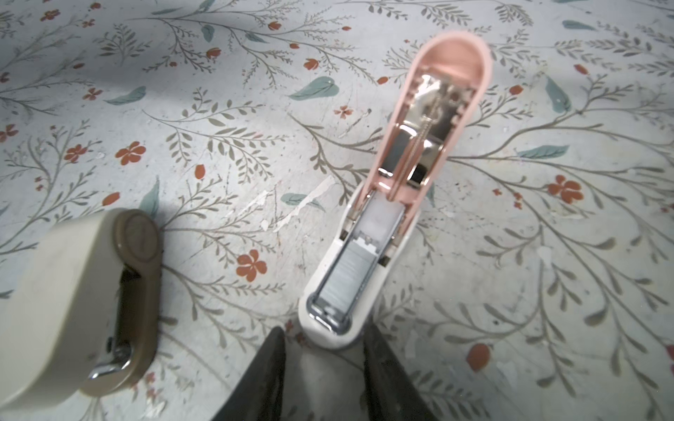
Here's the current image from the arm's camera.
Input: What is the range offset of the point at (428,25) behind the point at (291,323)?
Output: ~3.3 in
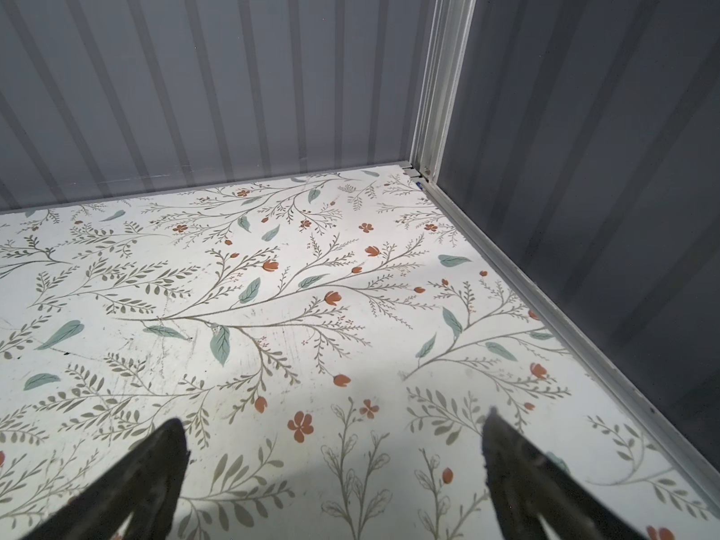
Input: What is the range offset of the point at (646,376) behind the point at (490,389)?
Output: ~1.6 in
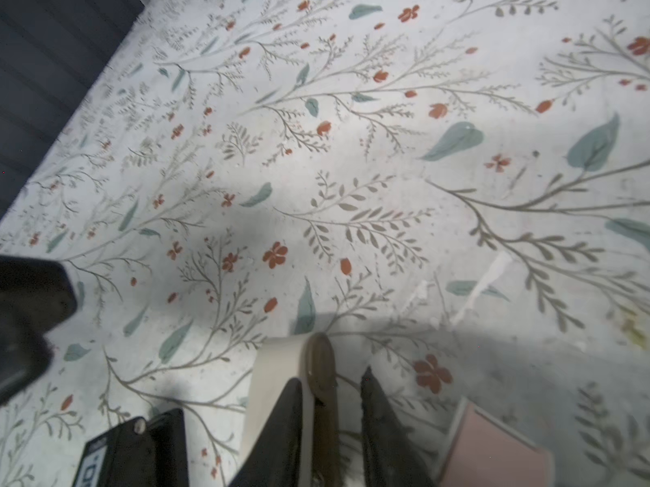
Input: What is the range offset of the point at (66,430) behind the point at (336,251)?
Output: ~1.3 in
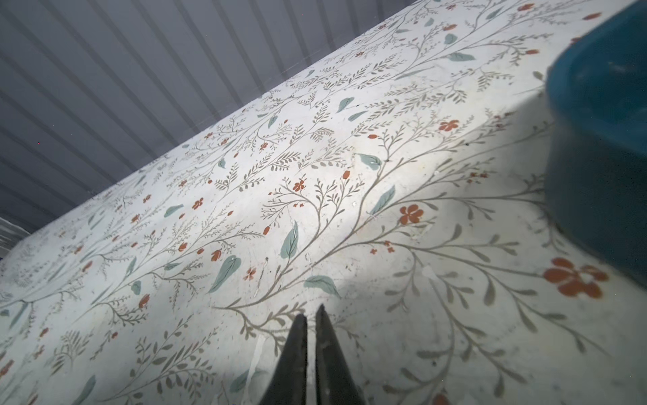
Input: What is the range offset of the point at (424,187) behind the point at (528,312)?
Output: ~2.5 in
